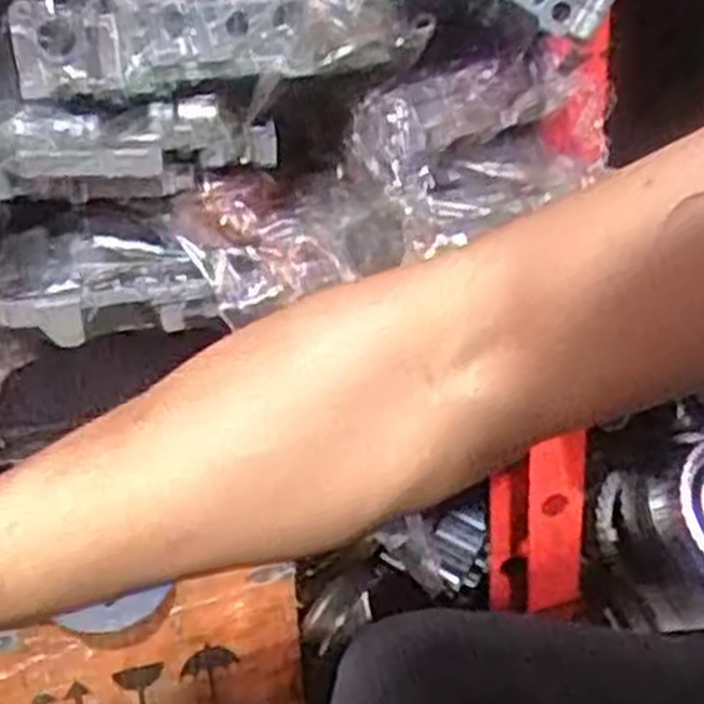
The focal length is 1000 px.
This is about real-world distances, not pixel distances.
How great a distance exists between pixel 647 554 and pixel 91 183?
646mm

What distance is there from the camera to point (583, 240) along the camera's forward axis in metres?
0.343

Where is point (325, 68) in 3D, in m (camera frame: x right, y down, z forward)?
(-0.016, -0.167, 0.589)

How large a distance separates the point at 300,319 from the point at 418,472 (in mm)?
71

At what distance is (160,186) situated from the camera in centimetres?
55.8

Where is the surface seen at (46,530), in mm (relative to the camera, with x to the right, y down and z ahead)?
(-110, 65, 352)

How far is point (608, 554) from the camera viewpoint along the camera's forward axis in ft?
3.114

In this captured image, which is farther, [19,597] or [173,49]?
[173,49]

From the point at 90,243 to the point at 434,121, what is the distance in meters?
0.237

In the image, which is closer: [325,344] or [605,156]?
[325,344]

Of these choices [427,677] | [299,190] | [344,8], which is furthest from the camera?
[299,190]

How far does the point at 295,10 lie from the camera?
1.868ft

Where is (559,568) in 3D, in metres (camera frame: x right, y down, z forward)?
(0.182, 0.192, 0.902)

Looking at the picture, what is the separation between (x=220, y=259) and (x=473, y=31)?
0.228 meters

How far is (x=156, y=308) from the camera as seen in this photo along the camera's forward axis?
0.579 metres

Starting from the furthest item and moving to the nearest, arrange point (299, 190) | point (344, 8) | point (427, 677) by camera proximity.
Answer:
point (299, 190) > point (344, 8) > point (427, 677)

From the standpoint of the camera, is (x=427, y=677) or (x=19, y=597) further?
(x=427, y=677)

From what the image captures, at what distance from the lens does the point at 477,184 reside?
2.291 ft

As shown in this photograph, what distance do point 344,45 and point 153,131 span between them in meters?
0.125

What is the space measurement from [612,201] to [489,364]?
0.227 ft

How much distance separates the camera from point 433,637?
1.771 feet

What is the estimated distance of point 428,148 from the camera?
660 millimetres

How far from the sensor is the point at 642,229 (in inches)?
12.85
